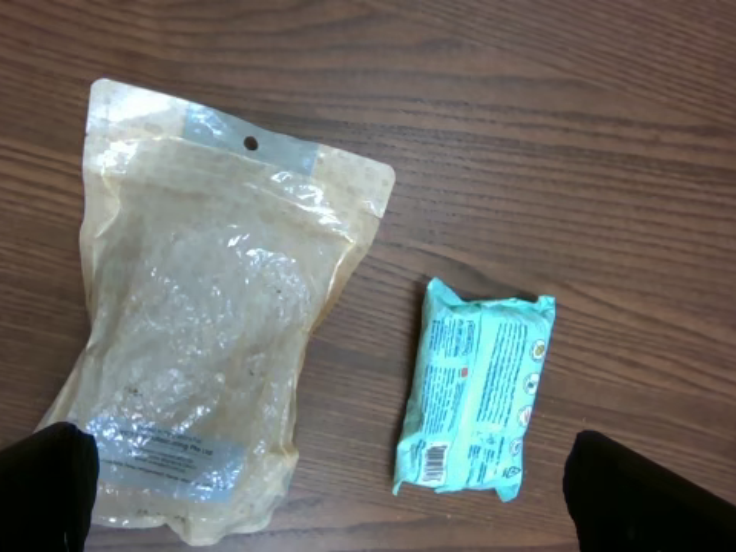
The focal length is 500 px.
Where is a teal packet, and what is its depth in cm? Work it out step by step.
Position in the image: (485, 336)
Endpoints: (456, 490), (490, 301)
Apparent span = √((490 - 456)² + (490 - 301)²) = 192 px
Physical span ≈ 11.6 cm
Distance = focal length · physical span / apparent span = 500 · 11.6 / 192 = 30.2 cm
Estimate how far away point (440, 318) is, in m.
0.272
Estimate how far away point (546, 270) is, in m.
0.307
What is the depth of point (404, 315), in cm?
29.8
